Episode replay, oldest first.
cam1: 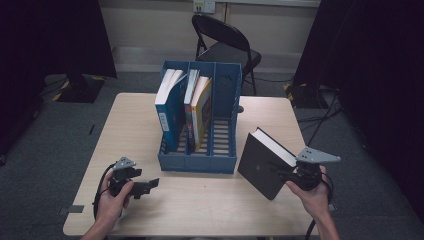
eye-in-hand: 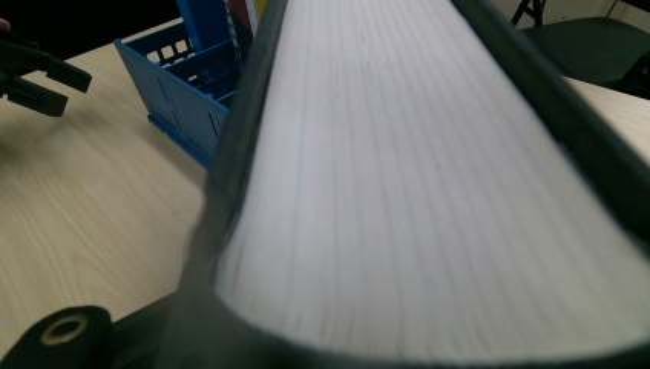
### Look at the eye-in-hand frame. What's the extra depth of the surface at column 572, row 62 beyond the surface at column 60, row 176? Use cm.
63.6

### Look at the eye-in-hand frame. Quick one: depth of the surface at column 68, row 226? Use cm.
29.4

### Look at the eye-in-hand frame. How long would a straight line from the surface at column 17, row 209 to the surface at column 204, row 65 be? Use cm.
22.1

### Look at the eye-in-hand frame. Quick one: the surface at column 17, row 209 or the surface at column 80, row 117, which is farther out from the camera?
surface at column 80, row 117

